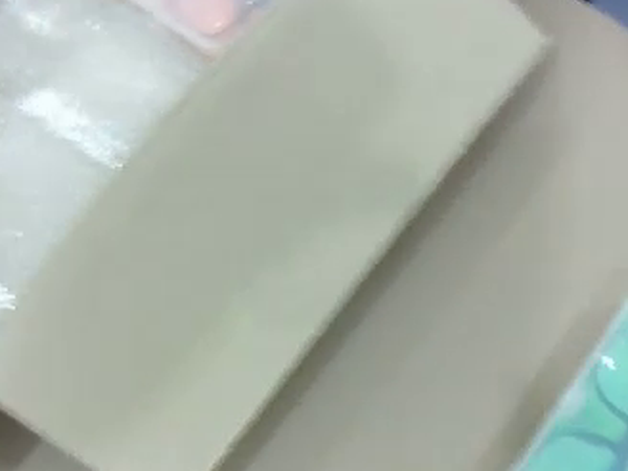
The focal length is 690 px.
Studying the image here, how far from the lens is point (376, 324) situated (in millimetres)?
380

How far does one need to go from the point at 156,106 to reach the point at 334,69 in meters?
0.143

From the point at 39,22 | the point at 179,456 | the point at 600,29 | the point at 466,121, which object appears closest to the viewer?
the point at 179,456

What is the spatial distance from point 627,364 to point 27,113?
0.412 m

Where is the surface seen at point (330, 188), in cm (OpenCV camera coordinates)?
(0.8, -2.4, 34.6)

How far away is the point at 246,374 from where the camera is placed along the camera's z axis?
0.337m

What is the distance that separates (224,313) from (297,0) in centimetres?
16.0

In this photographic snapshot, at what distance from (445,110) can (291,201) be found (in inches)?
3.83

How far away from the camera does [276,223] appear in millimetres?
339

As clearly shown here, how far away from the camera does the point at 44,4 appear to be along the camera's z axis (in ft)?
1.567

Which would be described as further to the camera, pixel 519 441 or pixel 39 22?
pixel 39 22

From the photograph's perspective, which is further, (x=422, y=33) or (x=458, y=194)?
(x=458, y=194)

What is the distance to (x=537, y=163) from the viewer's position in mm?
396

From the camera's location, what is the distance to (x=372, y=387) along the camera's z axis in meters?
0.370

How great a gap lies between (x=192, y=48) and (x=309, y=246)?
0.181 metres

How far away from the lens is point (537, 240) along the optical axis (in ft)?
1.252

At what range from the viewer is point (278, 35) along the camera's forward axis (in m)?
0.337

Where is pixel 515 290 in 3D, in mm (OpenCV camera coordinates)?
(112, 29, 375)

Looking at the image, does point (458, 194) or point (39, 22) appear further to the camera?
point (39, 22)

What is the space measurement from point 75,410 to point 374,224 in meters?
0.175

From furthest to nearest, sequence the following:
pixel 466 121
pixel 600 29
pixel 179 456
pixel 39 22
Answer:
pixel 39 22 > pixel 600 29 > pixel 466 121 > pixel 179 456

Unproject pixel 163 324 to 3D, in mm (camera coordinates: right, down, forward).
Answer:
(-72, 41, 326)

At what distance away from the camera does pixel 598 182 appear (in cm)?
38.8
